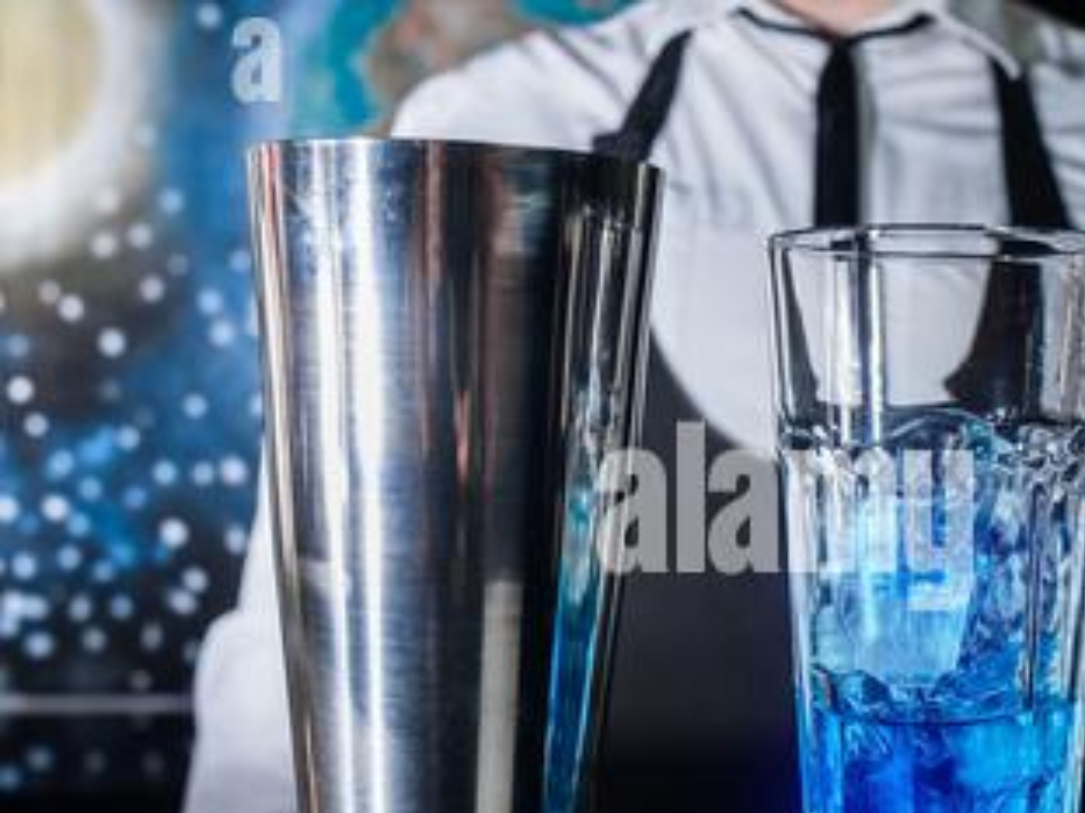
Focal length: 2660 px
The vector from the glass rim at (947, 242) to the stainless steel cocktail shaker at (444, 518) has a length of 12.1 centimeters.
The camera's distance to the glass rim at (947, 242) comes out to 56.6 centimeters.
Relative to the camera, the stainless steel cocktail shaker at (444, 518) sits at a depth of 55.3 centimeters.
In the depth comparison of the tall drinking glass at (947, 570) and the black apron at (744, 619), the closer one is the tall drinking glass.
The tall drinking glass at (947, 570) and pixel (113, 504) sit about 142.0 centimeters from each other.
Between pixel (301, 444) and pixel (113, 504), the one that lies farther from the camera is pixel (113, 504).
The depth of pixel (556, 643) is 57.2 centimeters.
